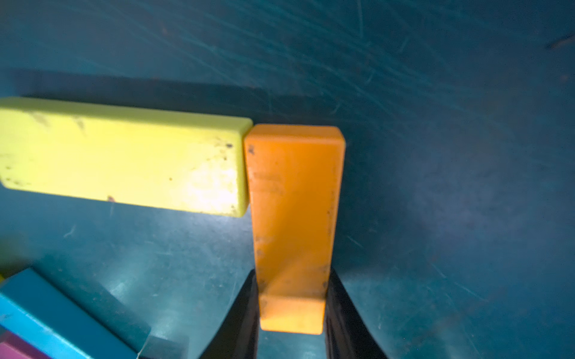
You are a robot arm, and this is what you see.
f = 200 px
[request] What's the camera's distance to the yellow block at 124,158? Tell me briefly.
[reply] I'd say 6.2cm.
[request] How far is the yellow block at 124,158 to the orange block at 294,202? Tell me briefly.
[reply] Estimated: 5.5cm.
[request] Compute the norm of the vector from the spot at 166,245 to the spot at 509,241. Tell me briefly.
[reply] Estimated: 14.6cm.
[request] what depth is the orange block at 294,202 at
Tell me briefly.
[reply] Looks like 6.5cm.
[request] Let me know the depth of the spot at 515,284. Tell me briefly.
[reply] Estimated at 8.6cm.
